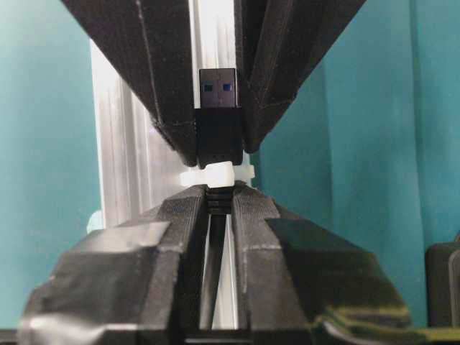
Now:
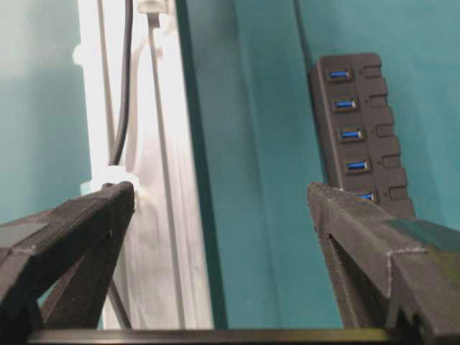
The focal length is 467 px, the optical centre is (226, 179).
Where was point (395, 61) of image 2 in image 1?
out of view
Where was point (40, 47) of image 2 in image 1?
[41, 206]
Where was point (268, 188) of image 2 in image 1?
out of view
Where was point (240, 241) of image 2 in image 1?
out of view
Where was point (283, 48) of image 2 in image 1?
[394, 211]
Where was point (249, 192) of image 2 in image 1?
out of view
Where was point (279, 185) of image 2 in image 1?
out of view
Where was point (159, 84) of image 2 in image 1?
[220, 288]
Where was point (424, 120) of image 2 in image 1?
out of view
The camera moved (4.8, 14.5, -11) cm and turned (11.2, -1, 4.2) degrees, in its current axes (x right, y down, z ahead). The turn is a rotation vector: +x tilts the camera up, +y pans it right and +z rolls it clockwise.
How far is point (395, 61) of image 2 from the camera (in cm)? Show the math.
Match in image 1: out of view, so can't triangulate
Depth by eye ≈ 33.6 cm
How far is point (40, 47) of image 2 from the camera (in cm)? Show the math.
Match in image 1: (41, 206)
Lens distortion: small
With the camera's turn undone = (41, 206) rotated by (-11.2, 1, -4.2) degrees = (50, 313)
Parallax in y = 313 - 47 = 266 px
Pixels from centre = 313 - 179 = 134 px
Depth = (focal length * move down - pixels from centre * move ahead) / parallax = (467 * 14.5 - 134 * (-11)) / 266 = (6771.5 - (-1474)) / 266 = 8245.5 / 266 = 31.0 cm
